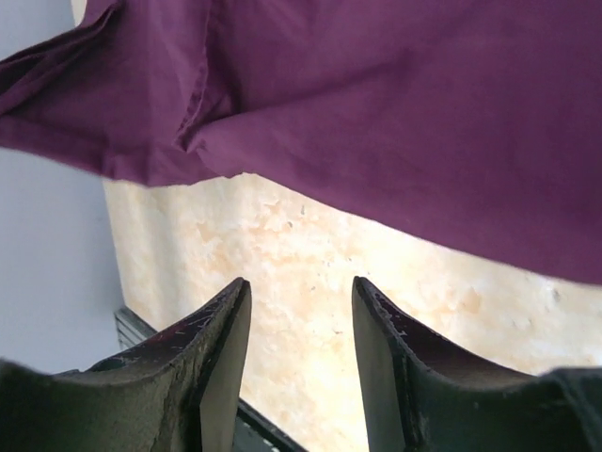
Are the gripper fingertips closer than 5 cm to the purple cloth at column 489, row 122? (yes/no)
no
